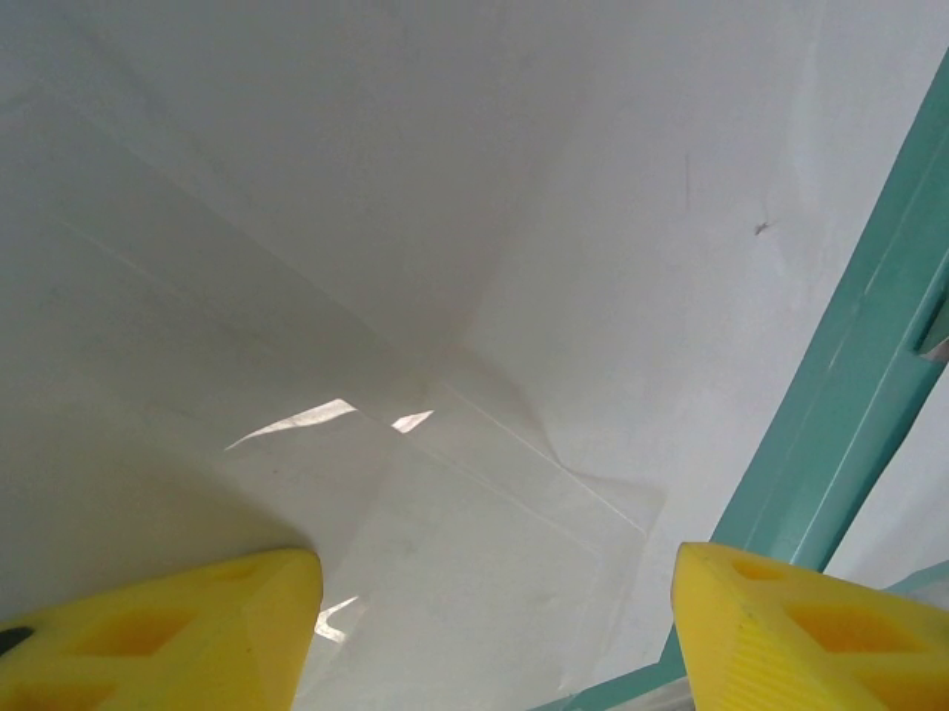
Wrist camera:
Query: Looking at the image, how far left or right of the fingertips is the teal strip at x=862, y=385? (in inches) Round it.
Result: right: 4 inches
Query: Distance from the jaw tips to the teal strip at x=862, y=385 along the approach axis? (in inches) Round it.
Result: about 2 inches
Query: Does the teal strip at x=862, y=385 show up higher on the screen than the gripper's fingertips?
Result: yes
